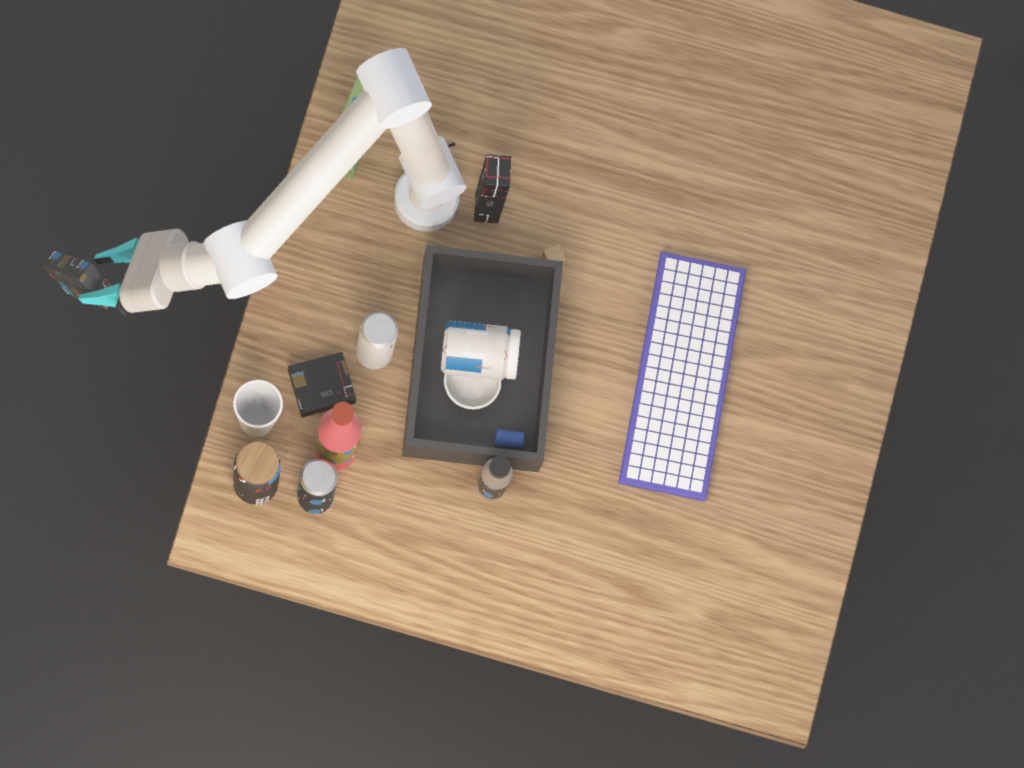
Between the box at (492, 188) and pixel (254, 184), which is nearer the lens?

The box at (492, 188).

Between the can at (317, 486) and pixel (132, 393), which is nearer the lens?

The can at (317, 486).

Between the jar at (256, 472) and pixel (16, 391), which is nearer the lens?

The jar at (256, 472).

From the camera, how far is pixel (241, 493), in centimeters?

448 cm.

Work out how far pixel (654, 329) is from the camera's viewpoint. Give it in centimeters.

464 cm.

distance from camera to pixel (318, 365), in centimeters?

456 cm.

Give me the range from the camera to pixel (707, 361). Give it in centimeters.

463 cm.

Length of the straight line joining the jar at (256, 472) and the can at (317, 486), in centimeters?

9 cm.

